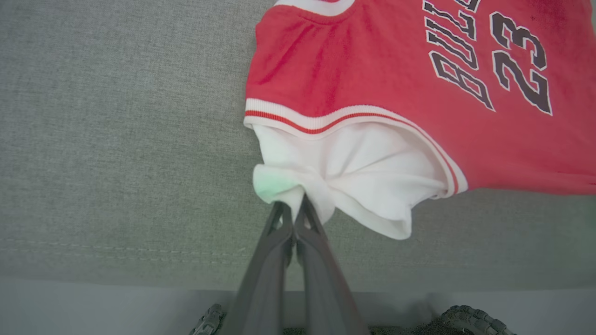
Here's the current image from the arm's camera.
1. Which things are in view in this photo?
A red and white jersey, a grey surface, a pair of dark gripper fingers and some dark textured items at the bottom edge are in view.
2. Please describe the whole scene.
A red sports jersey with the lettering "BULLS" and the number 23 lies on a grey, fabric-like surface. White fabric shows at its striped armhole, and the tips of a dark gripper meet at the edge of that fabric. A paler strip and some dark, textured items appear along the bottom of the view.
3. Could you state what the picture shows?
The picture shows a dark gripper at the white fabric of a red number 23 jersey lying on a grey surface.
4. Which is further into the scene, the point at 493,17 or the point at 358,171?
point at 493,17
